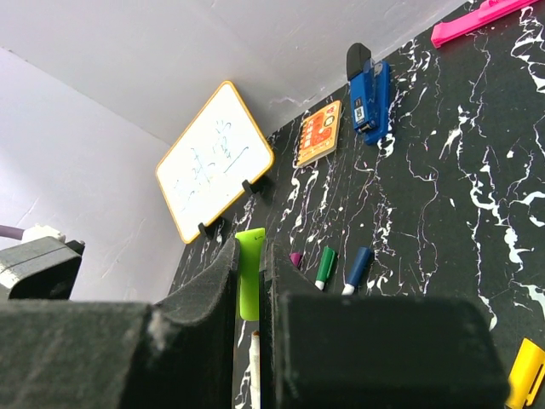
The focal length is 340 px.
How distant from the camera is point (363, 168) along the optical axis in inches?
16.68

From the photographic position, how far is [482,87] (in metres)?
0.336

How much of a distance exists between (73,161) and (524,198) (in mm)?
802

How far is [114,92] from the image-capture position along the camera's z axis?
30.04 inches

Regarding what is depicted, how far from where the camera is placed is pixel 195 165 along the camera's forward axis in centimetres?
70.7

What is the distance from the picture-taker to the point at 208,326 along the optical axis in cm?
6.0

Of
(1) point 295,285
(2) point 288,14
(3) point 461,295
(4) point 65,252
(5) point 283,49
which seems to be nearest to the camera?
(1) point 295,285

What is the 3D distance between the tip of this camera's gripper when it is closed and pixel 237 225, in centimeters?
49.5

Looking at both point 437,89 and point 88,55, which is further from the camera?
point 88,55

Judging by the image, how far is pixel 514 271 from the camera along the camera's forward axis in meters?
0.237

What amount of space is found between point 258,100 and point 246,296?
0.595 m

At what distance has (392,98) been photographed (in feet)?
1.452

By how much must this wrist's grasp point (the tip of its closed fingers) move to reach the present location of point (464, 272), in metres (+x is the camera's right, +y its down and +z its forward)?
(0.161, 0.035, 0.115)

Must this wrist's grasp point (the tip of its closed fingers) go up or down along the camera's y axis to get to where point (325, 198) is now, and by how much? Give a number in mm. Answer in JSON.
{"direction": "up", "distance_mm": 30}

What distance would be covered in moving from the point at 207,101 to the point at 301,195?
0.321 meters

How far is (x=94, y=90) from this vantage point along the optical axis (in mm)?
771

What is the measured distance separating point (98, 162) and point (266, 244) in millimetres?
756

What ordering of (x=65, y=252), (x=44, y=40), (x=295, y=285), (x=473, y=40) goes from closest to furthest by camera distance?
(x=295, y=285) → (x=65, y=252) → (x=473, y=40) → (x=44, y=40)

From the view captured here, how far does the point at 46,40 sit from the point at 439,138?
76.6cm

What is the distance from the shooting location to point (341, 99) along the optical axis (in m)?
0.552

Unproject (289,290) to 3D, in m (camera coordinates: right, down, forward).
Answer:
(0.004, 0.021, 0.086)

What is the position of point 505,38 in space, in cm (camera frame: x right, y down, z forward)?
(23.9, -17.4, 34.1)

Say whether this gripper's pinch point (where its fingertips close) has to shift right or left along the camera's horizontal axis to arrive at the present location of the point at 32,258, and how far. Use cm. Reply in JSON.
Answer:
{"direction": "left", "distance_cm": 11.3}

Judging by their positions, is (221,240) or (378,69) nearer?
(378,69)

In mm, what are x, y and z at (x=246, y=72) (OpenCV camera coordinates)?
(-50, -256, 631)

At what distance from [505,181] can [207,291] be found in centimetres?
28.3

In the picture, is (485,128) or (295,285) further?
(485,128)
